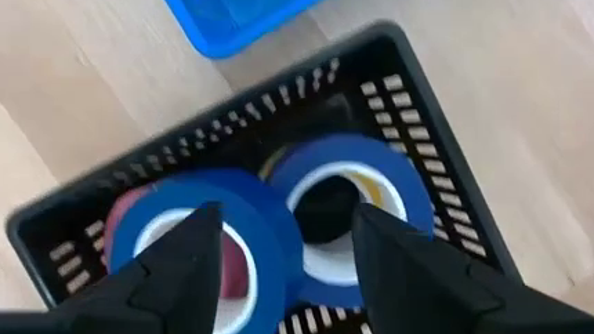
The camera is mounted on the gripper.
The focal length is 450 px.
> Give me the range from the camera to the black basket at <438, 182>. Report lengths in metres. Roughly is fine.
approx. 0.18m
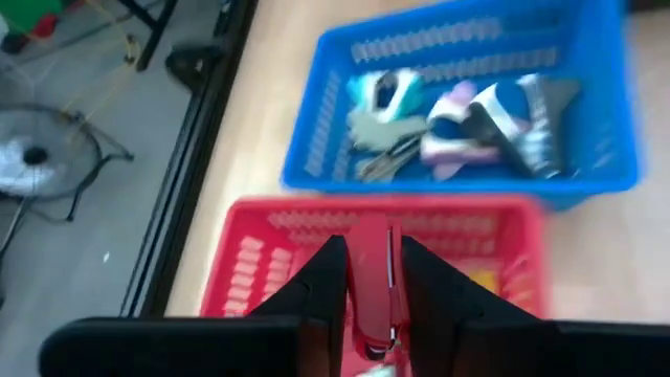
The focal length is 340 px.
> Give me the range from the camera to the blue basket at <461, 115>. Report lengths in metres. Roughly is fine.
approx. 0.19m
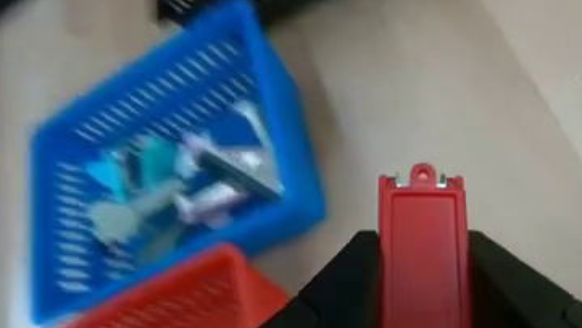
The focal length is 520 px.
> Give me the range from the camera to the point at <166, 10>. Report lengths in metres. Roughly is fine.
approx. 0.30m
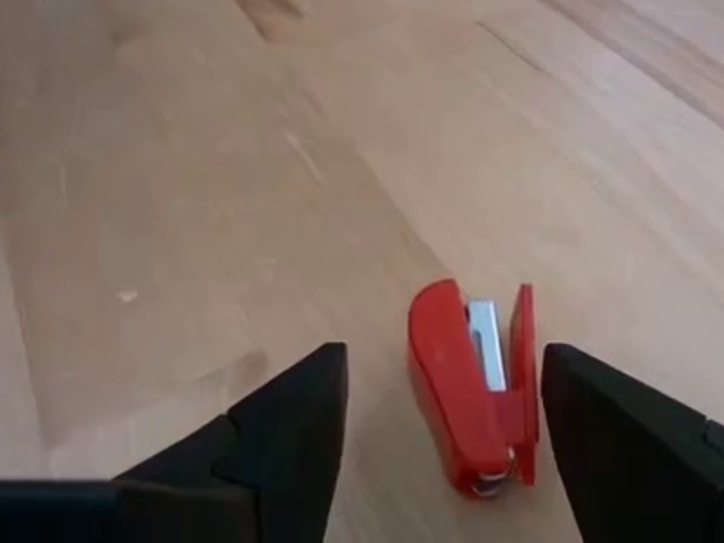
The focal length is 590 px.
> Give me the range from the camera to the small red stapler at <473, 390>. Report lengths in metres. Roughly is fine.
approx. 0.11m
